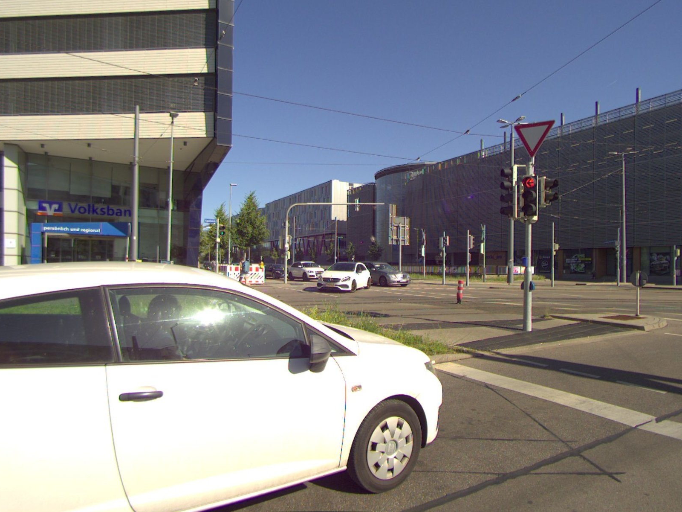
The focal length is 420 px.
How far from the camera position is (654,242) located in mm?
57130

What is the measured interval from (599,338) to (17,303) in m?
9.10

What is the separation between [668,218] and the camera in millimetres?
55274

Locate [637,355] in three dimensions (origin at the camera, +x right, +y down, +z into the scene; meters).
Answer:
(4.65, 1.51, 6.80)

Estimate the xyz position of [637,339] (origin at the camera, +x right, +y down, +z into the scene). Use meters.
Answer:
(5.59, 1.52, 8.15)

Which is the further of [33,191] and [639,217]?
[639,217]

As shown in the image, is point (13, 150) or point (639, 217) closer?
point (13, 150)

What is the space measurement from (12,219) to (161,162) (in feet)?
33.7

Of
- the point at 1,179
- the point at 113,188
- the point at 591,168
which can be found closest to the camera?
the point at 1,179

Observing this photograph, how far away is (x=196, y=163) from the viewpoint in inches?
1248

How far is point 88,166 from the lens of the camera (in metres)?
30.0

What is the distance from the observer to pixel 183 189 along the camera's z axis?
33.5 m

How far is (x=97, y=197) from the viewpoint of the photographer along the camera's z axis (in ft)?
99.0

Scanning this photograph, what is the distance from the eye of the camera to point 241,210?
3555 centimetres

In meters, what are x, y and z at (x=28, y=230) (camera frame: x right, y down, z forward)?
(-19.87, -1.57, 25.91)

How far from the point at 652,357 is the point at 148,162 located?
3278 centimetres

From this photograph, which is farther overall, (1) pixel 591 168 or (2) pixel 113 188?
(1) pixel 591 168

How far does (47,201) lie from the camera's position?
93.7ft

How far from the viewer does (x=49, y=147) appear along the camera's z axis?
27549mm

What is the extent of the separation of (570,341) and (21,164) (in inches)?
1321

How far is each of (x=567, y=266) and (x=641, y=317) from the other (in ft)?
207

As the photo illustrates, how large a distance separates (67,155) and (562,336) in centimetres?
3320

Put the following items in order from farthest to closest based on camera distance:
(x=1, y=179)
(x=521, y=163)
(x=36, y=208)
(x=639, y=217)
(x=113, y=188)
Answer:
(x=639, y=217) > (x=113, y=188) > (x=36, y=208) > (x=1, y=179) > (x=521, y=163)
